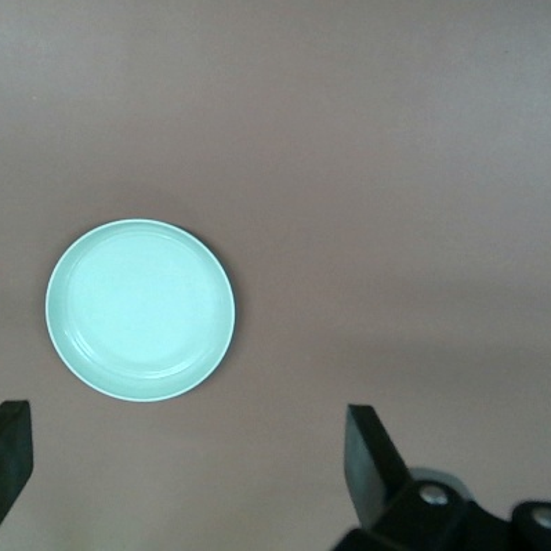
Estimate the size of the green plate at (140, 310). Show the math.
Real size ≈ 20.0 cm
Opposite edges: (46, 310), (235, 310)
Apparent size = 235 - 46 = 189 px
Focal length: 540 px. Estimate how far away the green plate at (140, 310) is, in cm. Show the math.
Distance = focal length * real size / apparent size = 540 * 20.0 / 189 = 57.1 cm
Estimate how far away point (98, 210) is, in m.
0.569
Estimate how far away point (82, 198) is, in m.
0.568
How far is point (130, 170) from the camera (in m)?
0.561
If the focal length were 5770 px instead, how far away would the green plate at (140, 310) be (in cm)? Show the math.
Distance = focal length * real size / apparent size = 5770 * 20.0 / 189 = 610.6 cm
